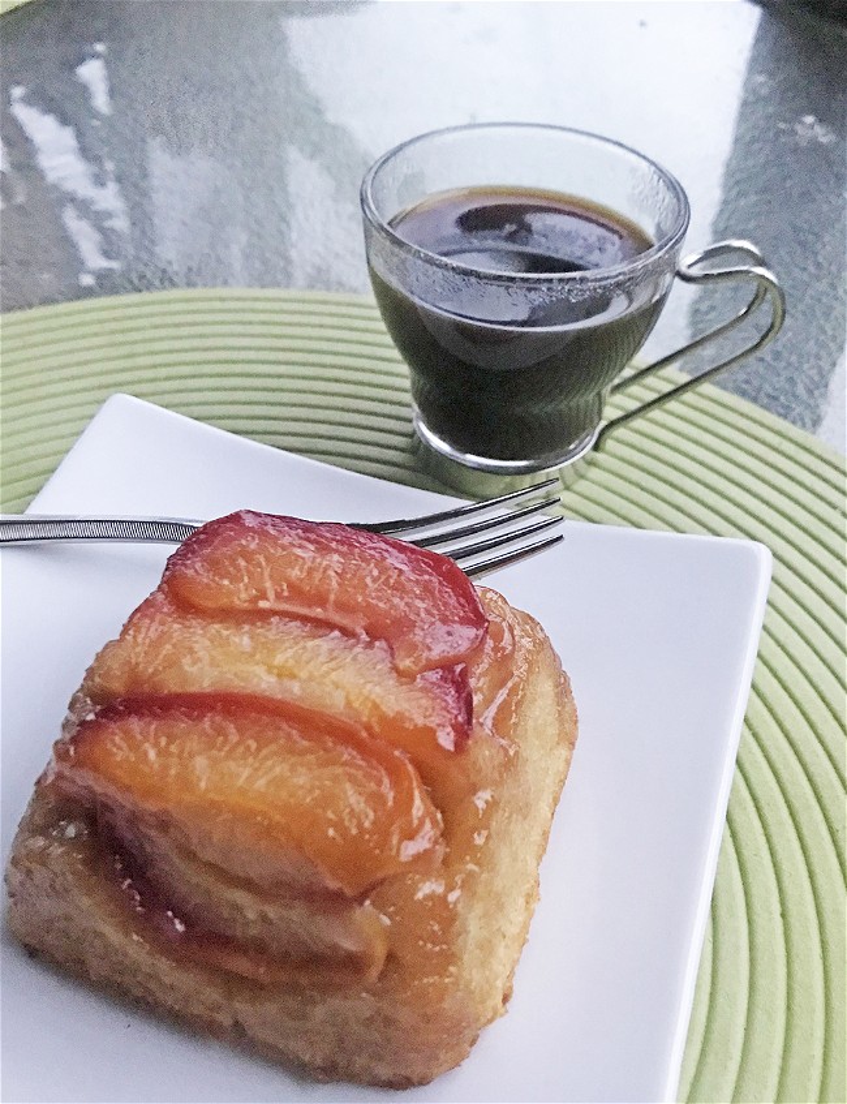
1. Can I get the width of the nectarine slice near 254,789 in mm? Use a full sentence.
The width of the nectarine slice near 254,789 is 25 millimeters.
2. I'm wondering whether the cup handle near 752,306 is less wide than 10 millimeters.
No
3. Measured side to side, is the black coffee larger than 90 millimeters?
No
4. Please work out how wide the glass espresso cup is. Report lengths in mm. Use a full sentence.
From the image, the width of the glass espresso cup is estimated at 82 millimeters.
5. How long does the nectarine slice near 254,789 measure from end to end in mm? Use a full sentence.
At its longest, the nectarine slice near 254,789 measures roughly 54 millimeters.
